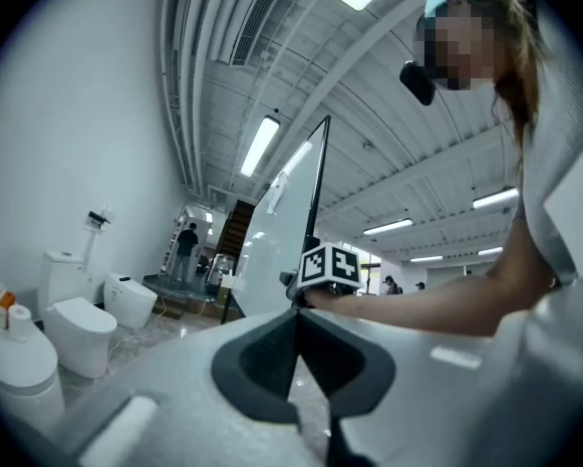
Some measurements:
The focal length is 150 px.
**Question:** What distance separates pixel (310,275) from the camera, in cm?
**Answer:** 23 cm

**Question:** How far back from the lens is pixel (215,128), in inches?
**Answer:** 71 in

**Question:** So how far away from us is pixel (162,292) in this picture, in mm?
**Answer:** 2104 mm

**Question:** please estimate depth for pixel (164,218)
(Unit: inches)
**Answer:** 96 in

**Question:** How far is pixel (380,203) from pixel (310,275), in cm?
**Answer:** 307 cm

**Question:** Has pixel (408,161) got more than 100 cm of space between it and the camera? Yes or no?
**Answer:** Yes

